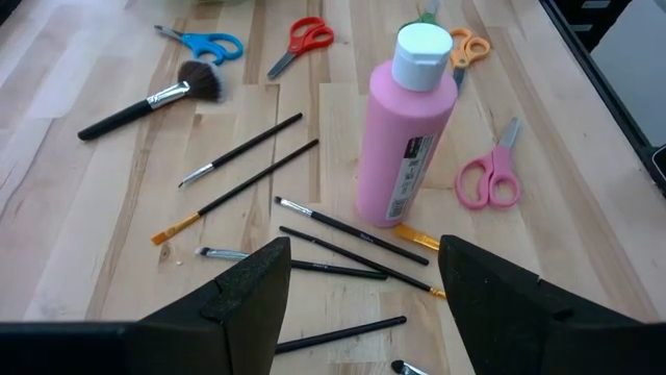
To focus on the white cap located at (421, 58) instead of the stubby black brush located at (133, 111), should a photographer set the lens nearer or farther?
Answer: Nearer.
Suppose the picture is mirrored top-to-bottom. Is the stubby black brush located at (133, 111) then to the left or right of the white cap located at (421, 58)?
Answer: Left.
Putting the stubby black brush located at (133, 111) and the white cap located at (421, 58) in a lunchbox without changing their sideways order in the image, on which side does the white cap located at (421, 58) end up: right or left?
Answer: Right.
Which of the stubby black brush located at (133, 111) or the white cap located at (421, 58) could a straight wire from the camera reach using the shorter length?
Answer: The white cap.
